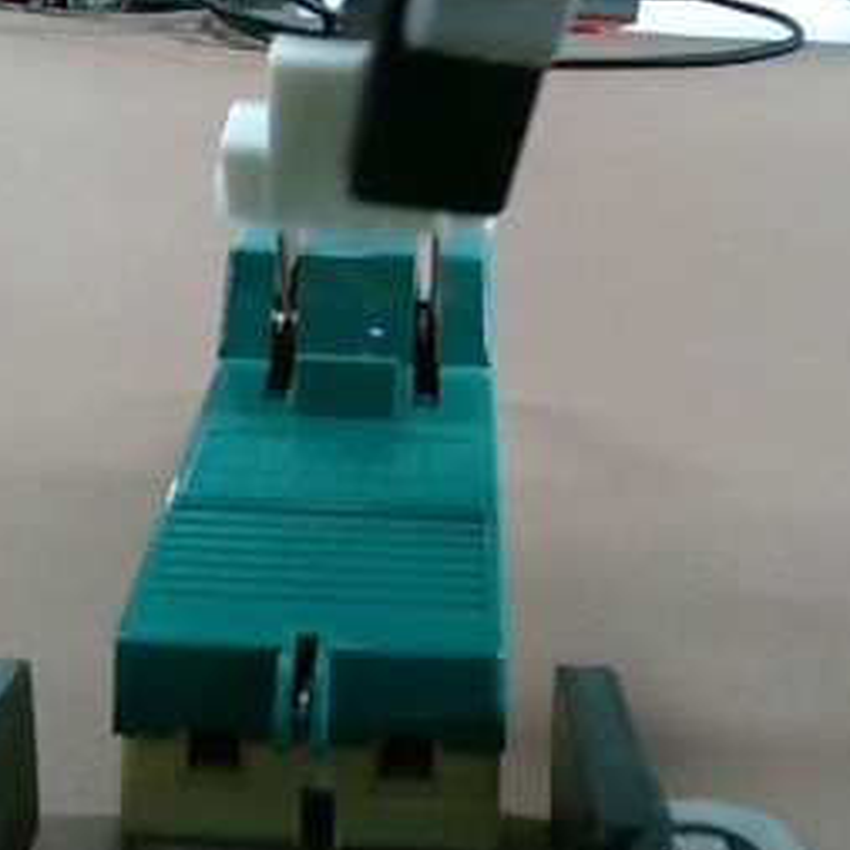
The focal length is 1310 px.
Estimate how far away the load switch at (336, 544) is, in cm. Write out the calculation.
Actual span: about 4.2 cm
Endpoints: (149, 544), (502, 544)
Span in pixels = 502 - 149 = 353 px
Distance from the camera = focal length * actual span / span in pixels = 1310 * 4.2 / 353 = 15.6 cm
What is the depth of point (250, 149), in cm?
16.7
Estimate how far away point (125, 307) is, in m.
0.30
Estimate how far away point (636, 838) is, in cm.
11.9
